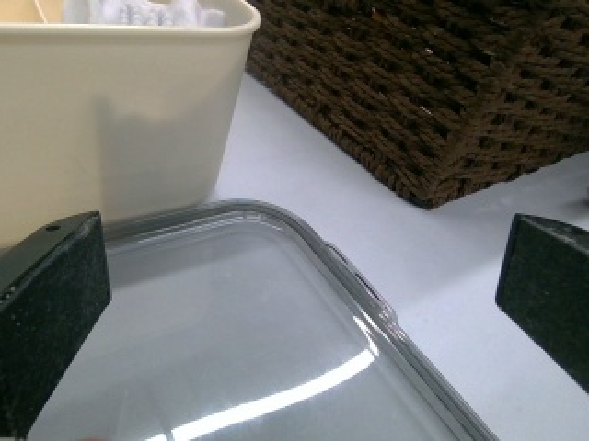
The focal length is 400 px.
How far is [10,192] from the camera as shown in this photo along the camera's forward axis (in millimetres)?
114

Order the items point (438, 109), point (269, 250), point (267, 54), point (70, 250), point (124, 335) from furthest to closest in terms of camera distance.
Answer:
1. point (267, 54)
2. point (438, 109)
3. point (269, 250)
4. point (124, 335)
5. point (70, 250)

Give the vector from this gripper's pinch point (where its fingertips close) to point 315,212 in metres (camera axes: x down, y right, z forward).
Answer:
(-0.006, 0.009, 0.075)

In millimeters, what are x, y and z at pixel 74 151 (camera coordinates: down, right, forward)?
(-21, -67, 117)

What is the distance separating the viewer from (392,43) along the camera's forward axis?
7.69 inches

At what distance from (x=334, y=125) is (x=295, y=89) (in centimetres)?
4.1

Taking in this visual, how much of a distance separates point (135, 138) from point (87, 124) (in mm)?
16

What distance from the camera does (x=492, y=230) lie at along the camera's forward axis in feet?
0.69

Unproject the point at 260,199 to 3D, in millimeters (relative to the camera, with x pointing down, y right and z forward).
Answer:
(-10, -16, 185)

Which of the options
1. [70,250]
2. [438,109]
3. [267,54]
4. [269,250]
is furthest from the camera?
[267,54]

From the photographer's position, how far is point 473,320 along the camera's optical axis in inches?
6.31

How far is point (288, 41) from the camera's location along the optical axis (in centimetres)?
25.1

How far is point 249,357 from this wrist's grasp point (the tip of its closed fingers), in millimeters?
45

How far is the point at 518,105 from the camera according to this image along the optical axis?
197 mm

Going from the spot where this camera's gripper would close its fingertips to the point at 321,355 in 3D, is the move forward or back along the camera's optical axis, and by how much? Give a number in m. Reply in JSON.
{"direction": "forward", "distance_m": 0.019}

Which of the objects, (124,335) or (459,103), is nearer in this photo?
(124,335)

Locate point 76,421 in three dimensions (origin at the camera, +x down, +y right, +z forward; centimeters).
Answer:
(5.2, -5.6, 9.8)

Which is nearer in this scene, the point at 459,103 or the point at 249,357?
the point at 249,357

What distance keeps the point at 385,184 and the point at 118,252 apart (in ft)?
0.46

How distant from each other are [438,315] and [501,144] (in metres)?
0.11

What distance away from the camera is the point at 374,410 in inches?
4.80

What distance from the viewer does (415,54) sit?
0.615 feet

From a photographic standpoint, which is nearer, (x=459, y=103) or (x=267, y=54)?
(x=459, y=103)

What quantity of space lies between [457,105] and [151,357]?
159 millimetres

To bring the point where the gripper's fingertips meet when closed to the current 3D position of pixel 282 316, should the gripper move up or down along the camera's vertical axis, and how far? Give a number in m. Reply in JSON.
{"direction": "down", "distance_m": 0.032}

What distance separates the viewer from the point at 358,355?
5.31 inches
